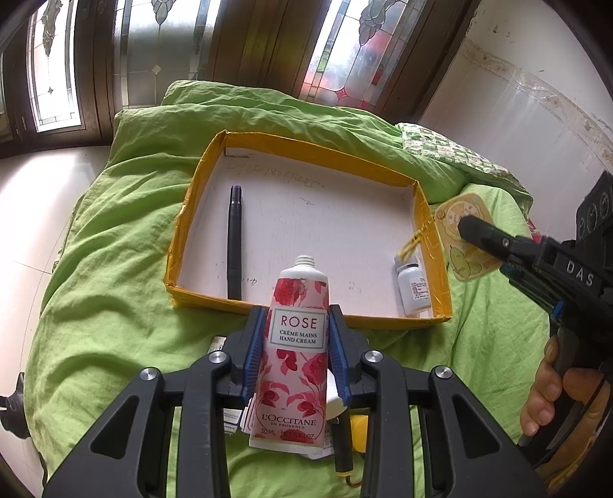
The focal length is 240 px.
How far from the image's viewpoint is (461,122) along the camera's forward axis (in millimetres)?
771

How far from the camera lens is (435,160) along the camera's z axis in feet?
1.249

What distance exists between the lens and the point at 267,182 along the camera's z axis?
0.989ft

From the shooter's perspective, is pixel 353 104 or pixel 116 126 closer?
pixel 116 126

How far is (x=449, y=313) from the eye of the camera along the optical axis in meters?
0.238

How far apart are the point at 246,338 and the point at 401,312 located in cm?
23.3

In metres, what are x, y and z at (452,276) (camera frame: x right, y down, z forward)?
(0.236, 0.036, 0.296)

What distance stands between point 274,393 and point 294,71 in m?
1.062

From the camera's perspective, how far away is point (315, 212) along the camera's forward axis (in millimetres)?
300

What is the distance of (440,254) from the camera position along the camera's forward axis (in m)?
0.279

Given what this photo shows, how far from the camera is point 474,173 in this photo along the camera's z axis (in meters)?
0.370

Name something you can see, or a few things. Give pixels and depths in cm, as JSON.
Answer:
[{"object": "yellow-edged tray", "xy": [441, 268], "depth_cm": 27.3}, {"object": "green bedspread", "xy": [115, 268], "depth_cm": 18.3}, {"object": "black pen", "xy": [235, 241], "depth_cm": 23.7}, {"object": "pink hand cream tube", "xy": [297, 353], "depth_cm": 9.7}, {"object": "small white bottle", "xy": [412, 287], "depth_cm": 25.0}]

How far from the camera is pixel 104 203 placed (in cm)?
20.9

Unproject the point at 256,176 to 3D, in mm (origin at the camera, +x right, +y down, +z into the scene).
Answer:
(-51, -100, 302)

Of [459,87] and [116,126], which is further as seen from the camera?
[459,87]

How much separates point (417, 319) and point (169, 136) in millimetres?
389

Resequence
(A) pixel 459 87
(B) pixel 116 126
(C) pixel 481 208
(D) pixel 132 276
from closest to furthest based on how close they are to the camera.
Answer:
(C) pixel 481 208
(D) pixel 132 276
(B) pixel 116 126
(A) pixel 459 87

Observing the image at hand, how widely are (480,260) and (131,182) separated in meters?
0.371
